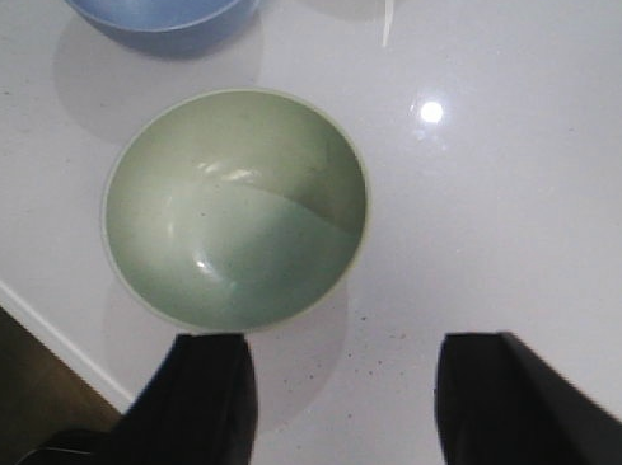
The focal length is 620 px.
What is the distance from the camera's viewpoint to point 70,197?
0.380m

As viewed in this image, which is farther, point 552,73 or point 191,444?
point 552,73

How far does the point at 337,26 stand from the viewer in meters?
0.418

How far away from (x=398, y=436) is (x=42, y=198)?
247 mm

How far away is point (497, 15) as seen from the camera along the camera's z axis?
41.7cm

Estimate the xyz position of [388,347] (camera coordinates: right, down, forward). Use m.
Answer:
(0.042, 0.063, 0.344)

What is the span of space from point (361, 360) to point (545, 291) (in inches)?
4.36

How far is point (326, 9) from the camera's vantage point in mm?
423

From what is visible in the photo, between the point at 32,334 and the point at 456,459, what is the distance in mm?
310

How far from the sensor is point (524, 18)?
41.6cm

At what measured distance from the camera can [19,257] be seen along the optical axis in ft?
1.211

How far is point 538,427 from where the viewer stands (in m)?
0.086

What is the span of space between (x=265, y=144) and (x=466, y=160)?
0.125 m

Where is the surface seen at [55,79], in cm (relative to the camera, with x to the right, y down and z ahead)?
(-16.5, -9.9, 40.9)

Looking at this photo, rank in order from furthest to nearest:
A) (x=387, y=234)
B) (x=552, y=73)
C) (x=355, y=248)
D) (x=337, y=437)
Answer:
(x=552, y=73) > (x=387, y=234) > (x=337, y=437) > (x=355, y=248)

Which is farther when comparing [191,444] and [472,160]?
[472,160]

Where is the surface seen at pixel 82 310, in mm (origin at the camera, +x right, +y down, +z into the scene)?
(-127, 43, 357)

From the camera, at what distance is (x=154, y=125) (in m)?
0.324

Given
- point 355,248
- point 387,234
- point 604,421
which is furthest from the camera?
point 387,234

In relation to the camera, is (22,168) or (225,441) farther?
(22,168)

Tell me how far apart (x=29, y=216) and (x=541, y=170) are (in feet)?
1.006

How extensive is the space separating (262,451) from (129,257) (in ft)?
0.396

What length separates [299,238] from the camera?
0.353 metres
